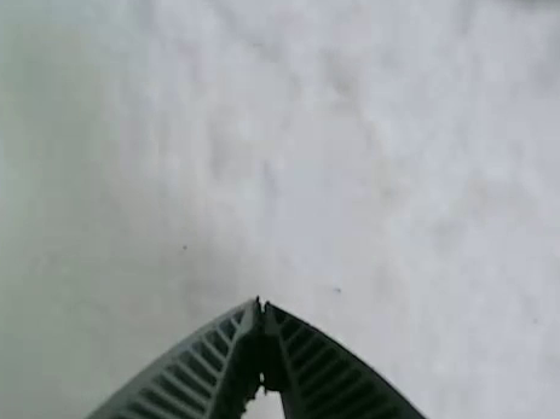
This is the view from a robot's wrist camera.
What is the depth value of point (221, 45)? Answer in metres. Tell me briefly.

The camera sees point (221, 45) at a depth of 0.170 m.

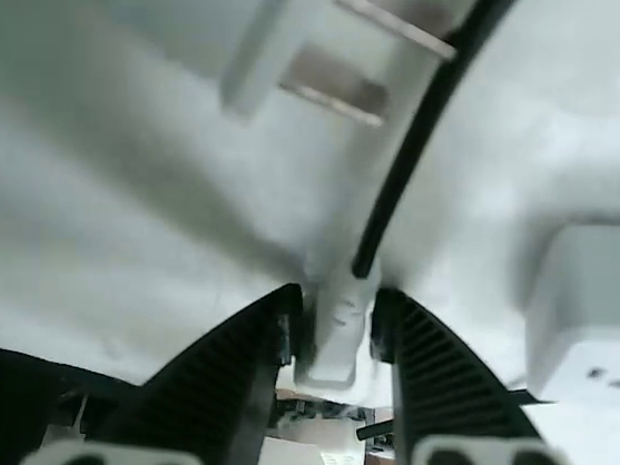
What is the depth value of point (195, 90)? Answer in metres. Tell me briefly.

The camera sees point (195, 90) at a depth of 0.071 m.

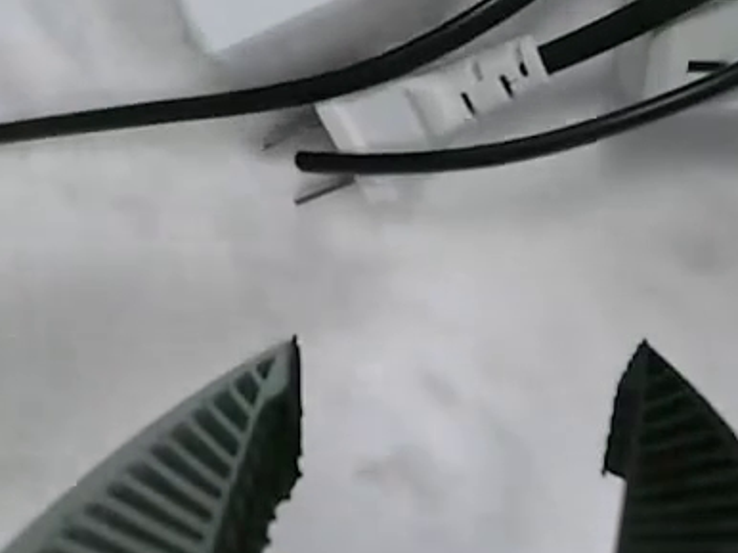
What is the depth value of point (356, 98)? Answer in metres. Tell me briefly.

The camera sees point (356, 98) at a depth of 0.152 m.

